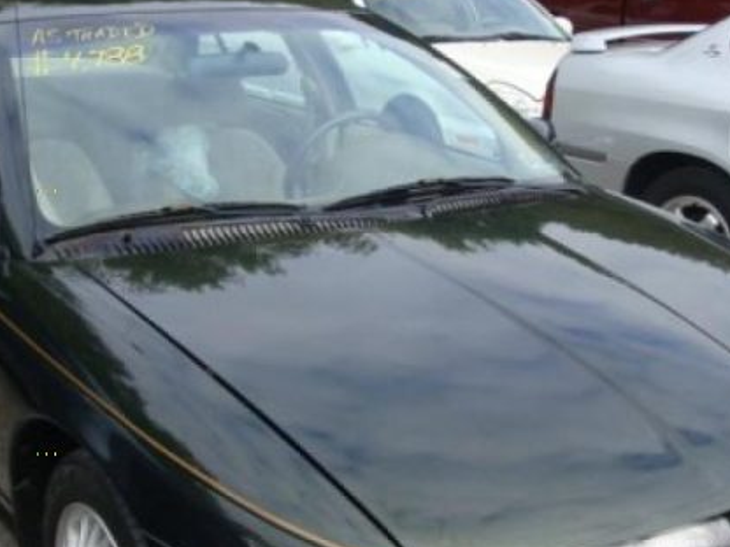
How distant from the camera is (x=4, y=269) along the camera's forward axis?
9.76ft

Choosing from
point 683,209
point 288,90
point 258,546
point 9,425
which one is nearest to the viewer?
point 258,546

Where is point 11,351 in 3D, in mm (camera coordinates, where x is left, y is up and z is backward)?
(761, -169, -2876)

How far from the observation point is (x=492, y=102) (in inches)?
154

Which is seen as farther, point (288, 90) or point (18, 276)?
point (288, 90)

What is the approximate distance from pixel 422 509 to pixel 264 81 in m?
1.69

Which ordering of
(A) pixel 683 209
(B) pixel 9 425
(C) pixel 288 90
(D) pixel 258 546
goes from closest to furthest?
(D) pixel 258 546 < (B) pixel 9 425 < (C) pixel 288 90 < (A) pixel 683 209

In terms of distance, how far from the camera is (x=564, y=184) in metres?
3.63

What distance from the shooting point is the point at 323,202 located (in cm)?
326

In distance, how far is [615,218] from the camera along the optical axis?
11.2ft

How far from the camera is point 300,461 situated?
87.9 inches

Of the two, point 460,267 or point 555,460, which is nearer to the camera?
point 555,460

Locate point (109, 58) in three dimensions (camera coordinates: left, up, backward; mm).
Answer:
(640, 537, -3400)

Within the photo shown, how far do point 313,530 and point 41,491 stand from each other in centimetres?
99

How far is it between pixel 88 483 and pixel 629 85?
12.5 feet

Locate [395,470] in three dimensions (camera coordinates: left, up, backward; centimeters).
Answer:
(-5, -33, -222)

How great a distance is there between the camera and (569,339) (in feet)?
8.68

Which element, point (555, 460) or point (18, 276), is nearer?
point (555, 460)

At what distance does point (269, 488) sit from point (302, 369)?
1.12ft

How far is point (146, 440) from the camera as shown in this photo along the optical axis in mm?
2389

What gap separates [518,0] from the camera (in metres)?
9.12

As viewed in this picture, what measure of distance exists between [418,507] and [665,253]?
1.29m

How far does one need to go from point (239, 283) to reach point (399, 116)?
3.28 feet
